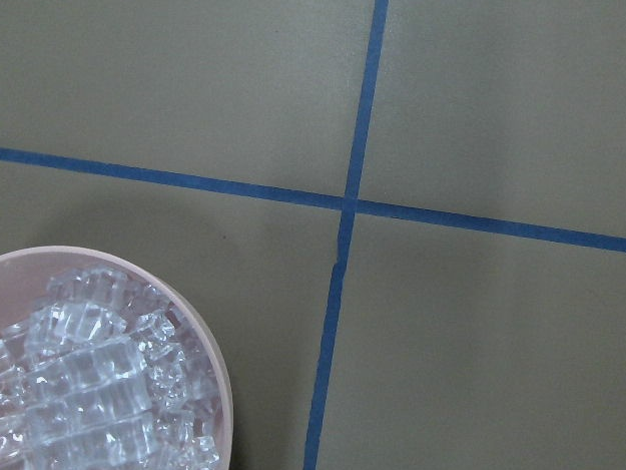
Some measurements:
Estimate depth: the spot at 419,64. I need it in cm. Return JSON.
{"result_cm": 35.0}
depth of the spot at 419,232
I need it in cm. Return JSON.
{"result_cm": 34.2}
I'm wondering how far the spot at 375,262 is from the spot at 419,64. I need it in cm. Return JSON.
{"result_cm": 15.4}
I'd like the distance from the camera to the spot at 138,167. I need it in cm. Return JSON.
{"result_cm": 35.9}
